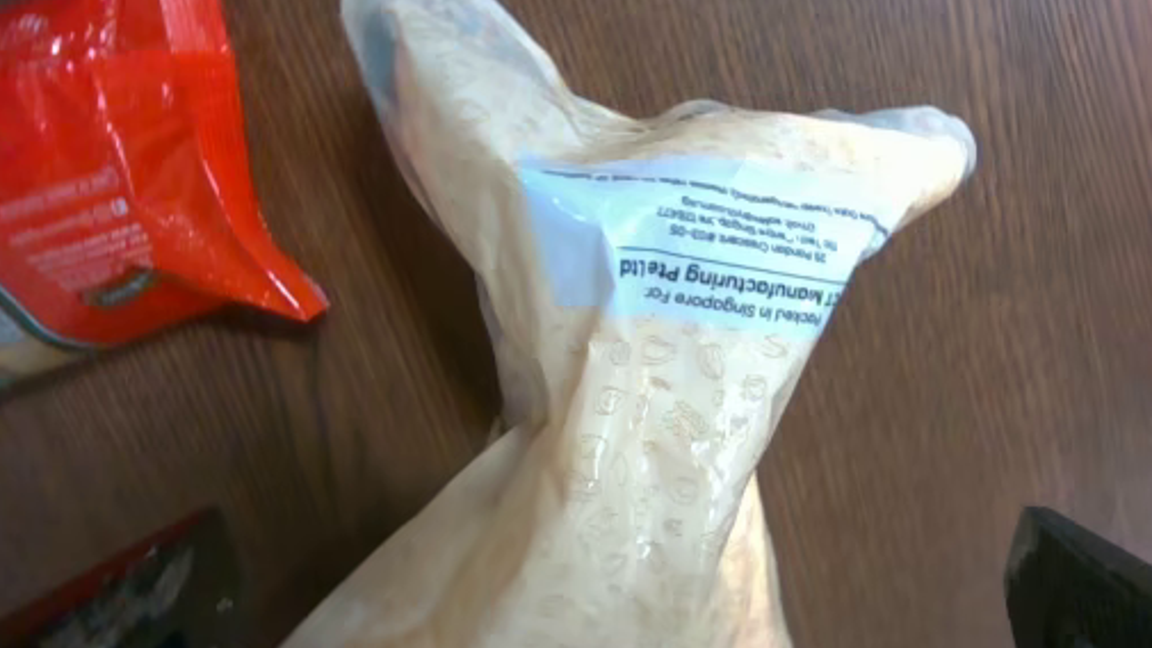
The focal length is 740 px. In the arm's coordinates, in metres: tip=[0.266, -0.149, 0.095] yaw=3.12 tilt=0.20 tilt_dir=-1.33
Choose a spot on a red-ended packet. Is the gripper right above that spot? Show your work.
Red-ended packet: pixel (85, 240)
Going straight down, the gripper lands at: (640, 439)
Gap right in the image ~ -0.125 m
Gap up in the image ~ 0.025 m
Image right, in the arm's axes = (cos(yaw), sin(yaw)) = (cos(3.12), sin(3.12)) = (-1.000, 0.022)
Image up, in the arm's axes = (-sin(yaw), cos(yaw)) = (-0.022, -1.000)
Move = gap right * image right + gap up * image up = -0.125 * (-1.000, 0.022) + 0.025 * (-0.022, -1.000) = (0.124, -0.028) m
Target = tip + move = (0.266, -0.149) + (0.124, -0.028) = (0.390, -0.177) m
Distance to move = sqrt(0.124**2 + (-0.028)**2) = 0.127 m
Lined up (within 0.02 m)? 0.127 >= 0.02, so no
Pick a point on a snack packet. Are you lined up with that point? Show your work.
Snack packet: pixel (664, 236)
Going straight down, the gripper lands at: (640, 439)
Gap right in the image ~ 0.004 m
Gap up in the image ~ 0.034 m
Image right, in the arm's axes = (cos(yaw), sin(yaw)) = (cos(3.12), sin(3.12)) = (-1.000, 0.022)
Image up, in the arm's axes = (-sin(yaw), cos(yaw)) = (-0.022, -1.000)
Move = gap right * image right + gap up * image up = 0.004 * (-1.000, 0.022) + 0.034 * (-0.022, -1.000) = (-0.005, -0.034) m
Target = tip + move = (0.266, -0.149) + (-0.005, -0.034) = (0.261, -0.183) m
Distance to move = sqrt((-0.005)**2 + (-0.034)**2) = 0.034 m
Lined up (within 0.02 m)? 0.034 >= 0.02, so no
